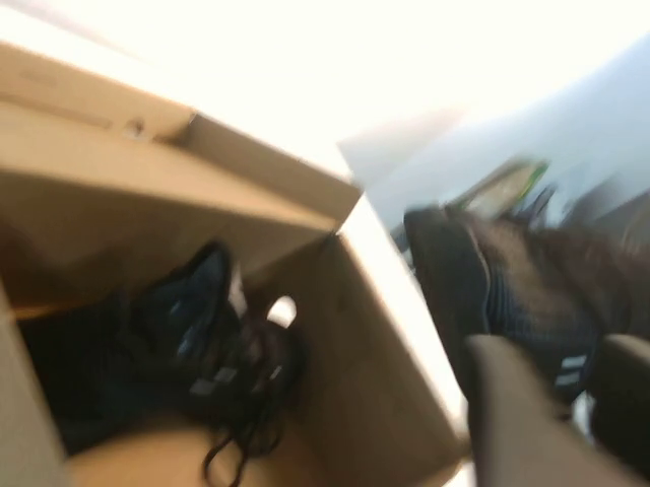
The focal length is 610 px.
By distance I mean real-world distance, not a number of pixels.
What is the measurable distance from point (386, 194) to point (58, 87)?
3.066 feet

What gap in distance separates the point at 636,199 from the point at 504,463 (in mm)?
1954

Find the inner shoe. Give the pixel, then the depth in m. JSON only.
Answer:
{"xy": [194, 325], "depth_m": 0.347}

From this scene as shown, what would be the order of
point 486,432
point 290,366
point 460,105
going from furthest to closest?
point 460,105 > point 290,366 > point 486,432

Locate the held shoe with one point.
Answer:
(508, 285)

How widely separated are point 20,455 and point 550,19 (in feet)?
3.247

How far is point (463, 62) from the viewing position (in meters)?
0.976

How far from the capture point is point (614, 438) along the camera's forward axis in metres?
0.095

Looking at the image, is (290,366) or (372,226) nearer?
(290,366)

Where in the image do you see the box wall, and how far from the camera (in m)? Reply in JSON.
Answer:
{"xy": [366, 355], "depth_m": 0.477}

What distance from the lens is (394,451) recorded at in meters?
0.461

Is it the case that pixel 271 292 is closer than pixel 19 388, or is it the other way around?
pixel 19 388

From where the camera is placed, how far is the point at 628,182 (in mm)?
1868

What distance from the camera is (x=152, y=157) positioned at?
45.1 centimetres

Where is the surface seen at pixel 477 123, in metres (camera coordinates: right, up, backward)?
(0.306, 0.263, -1.210)

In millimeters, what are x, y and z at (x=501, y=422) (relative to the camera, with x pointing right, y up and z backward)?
(23, -21, -80)

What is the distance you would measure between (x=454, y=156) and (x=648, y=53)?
420 mm

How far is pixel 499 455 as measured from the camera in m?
0.072

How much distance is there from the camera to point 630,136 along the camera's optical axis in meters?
1.615

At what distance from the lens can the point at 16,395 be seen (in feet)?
0.665
